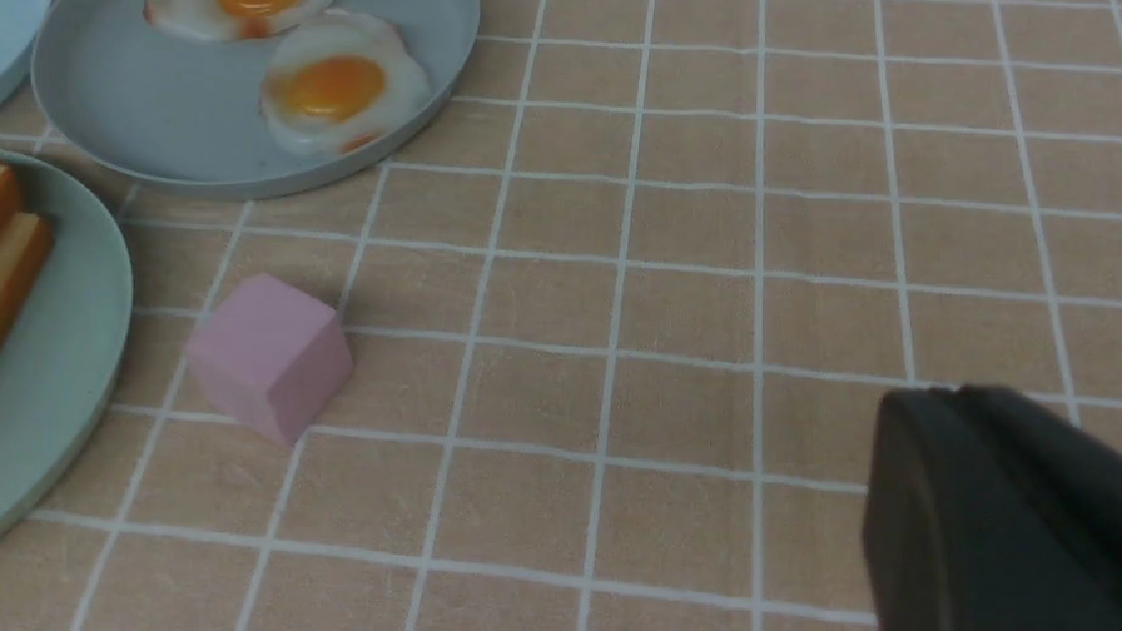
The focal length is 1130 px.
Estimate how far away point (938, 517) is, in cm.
8.5
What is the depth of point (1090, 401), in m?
0.355
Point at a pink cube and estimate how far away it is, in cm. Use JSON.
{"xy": [266, 347], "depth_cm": 34.8}
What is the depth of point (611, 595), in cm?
32.5
